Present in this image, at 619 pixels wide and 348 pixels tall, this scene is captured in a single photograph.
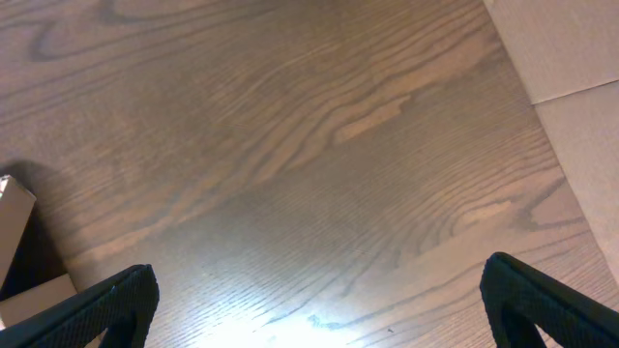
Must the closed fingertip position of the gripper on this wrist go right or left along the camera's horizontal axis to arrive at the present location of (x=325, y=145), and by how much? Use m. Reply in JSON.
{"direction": "right", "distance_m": 0.024}

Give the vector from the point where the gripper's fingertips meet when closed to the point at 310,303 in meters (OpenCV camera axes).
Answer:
(0.006, 0.131, 0.304)

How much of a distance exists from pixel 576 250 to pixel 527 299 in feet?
1.607

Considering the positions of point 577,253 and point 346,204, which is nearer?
point 346,204

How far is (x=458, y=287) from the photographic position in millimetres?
417

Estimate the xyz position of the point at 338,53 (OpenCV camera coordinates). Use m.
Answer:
(0.041, -0.155, 0.408)

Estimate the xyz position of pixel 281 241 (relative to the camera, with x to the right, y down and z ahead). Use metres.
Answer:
(-0.031, 0.087, 0.397)

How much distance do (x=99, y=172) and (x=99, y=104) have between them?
0.271 ft

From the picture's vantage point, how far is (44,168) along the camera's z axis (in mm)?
373

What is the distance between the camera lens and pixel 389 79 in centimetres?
41.4

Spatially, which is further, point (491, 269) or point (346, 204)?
point (346, 204)

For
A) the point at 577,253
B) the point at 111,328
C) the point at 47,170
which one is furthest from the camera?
the point at 577,253

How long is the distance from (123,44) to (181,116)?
4.44 inches

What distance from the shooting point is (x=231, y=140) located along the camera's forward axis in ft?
1.292

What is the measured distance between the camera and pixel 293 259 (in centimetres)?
39.8

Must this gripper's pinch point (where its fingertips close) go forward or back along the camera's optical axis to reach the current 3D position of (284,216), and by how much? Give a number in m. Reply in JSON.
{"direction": "forward", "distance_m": 0.304}

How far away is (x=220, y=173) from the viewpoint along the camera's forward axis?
0.392 m

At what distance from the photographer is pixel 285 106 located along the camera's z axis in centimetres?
40.1

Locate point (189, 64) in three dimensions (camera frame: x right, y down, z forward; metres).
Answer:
(-0.147, -0.136, 0.390)

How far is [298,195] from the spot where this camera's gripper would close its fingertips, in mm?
306

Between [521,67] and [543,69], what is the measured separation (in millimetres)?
32

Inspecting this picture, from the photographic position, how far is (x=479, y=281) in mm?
420

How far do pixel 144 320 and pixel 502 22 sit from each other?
20.81 inches

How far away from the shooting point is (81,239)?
1.232ft

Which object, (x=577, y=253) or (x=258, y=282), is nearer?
(x=258, y=282)

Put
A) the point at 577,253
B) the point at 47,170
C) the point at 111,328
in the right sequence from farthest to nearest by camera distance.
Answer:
the point at 577,253
the point at 47,170
the point at 111,328

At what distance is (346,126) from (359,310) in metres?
0.239
